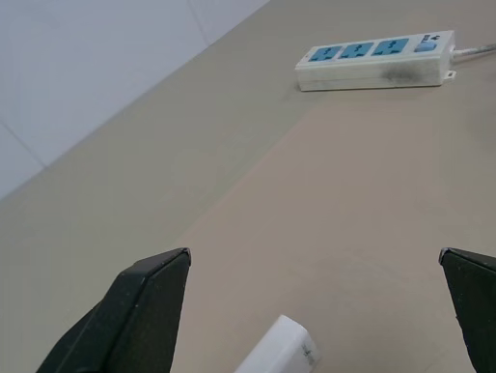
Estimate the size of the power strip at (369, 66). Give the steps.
Actual size ≈ 16.7 cm
Endpoints: (297, 75), (451, 57)
Size in pixels = √((451 - 297)² + (75 - 57)²) = 155 px
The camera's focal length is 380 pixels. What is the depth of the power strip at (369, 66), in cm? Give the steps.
Distance from the camera = focal length × actual size / size in pixels = 380 × 16.7 / 155 = 40.9 cm
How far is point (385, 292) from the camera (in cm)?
24.2
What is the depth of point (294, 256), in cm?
29.1
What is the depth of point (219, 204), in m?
0.367
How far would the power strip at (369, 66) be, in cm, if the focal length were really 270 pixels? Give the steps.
Distance from the camera = focal length × actual size / size in pixels = 270 × 16.7 / 155 = 29.1 cm
